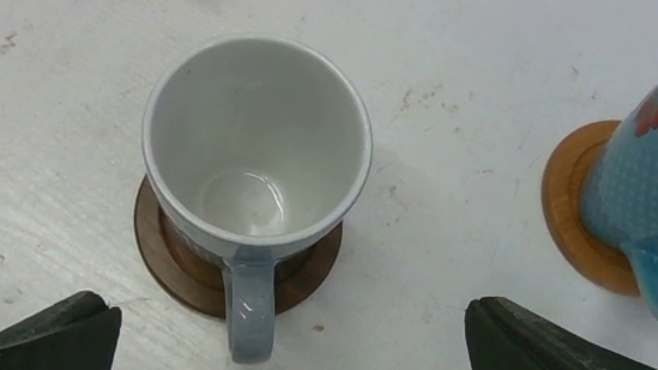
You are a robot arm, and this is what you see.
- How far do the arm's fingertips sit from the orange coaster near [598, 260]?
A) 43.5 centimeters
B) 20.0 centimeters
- B
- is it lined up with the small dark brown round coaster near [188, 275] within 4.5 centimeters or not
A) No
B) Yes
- A
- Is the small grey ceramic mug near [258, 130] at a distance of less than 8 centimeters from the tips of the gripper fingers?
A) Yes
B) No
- B
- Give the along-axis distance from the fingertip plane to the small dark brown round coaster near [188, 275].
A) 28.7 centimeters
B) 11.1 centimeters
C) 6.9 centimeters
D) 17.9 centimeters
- C
